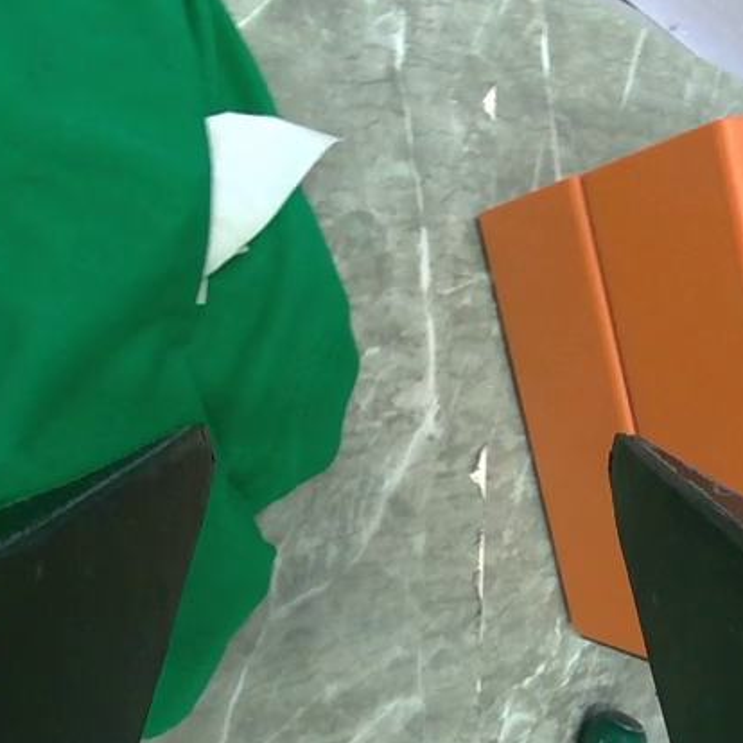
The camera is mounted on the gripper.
(1) If the green cloth at (x=51, y=67) were nudged away from the picture's centre line, which way would it travel, right or left?
Solution: Left.
(2) Which half of the frame is the better place to drop a tool that must not touch the part of the green cloth at (x=51, y=67), right or left?
Solution: Right.
